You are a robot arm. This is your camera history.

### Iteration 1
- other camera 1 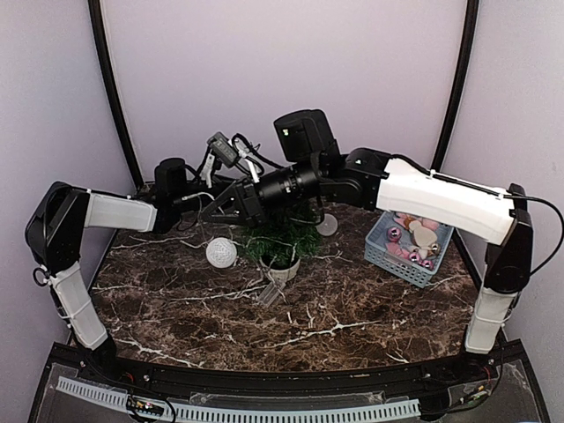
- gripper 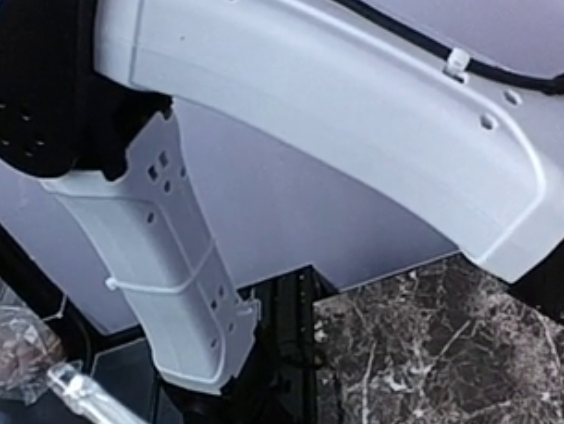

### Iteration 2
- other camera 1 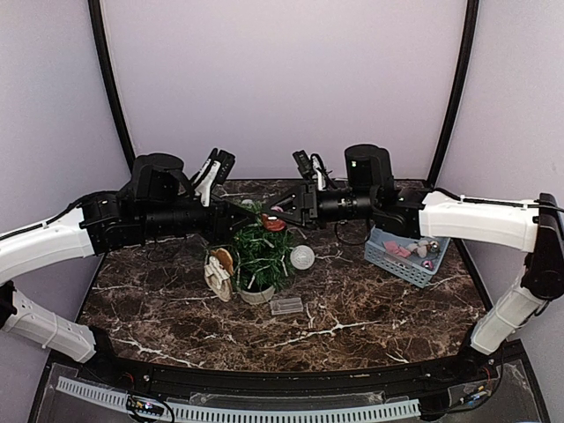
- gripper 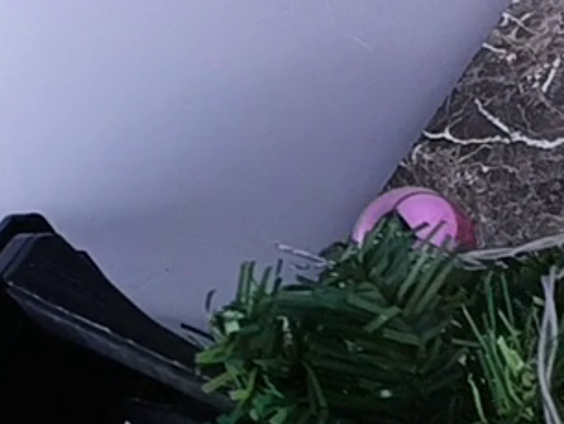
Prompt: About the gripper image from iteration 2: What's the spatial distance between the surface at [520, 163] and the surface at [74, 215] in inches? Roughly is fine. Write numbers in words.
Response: Seventeen inches

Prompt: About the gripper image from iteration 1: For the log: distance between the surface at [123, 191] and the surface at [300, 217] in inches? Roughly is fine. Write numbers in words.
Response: Fifteen inches

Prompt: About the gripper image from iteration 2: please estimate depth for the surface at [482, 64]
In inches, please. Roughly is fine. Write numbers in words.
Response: Twenty-five inches

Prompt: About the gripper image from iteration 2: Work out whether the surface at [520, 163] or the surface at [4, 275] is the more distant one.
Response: The surface at [520, 163]

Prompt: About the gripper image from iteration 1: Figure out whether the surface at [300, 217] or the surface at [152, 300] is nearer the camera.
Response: The surface at [152, 300]

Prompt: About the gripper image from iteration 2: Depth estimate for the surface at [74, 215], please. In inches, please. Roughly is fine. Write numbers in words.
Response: Twenty-four inches

